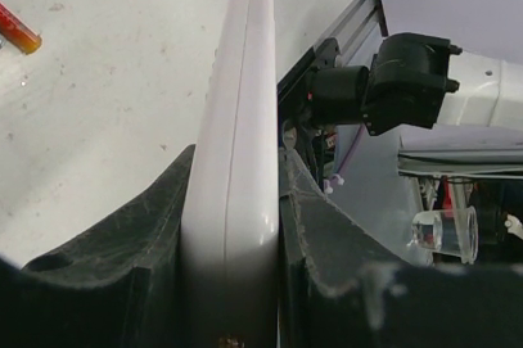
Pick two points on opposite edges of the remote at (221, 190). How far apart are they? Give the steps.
Real span ≈ 1.5 cm
Edge pixels: (188, 190), (278, 192)
Span in the image = sqrt((278 - 188)^2 + (192 - 190)^2) = 90 px
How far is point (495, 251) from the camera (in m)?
1.480
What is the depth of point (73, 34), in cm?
32.9
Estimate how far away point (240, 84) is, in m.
0.130
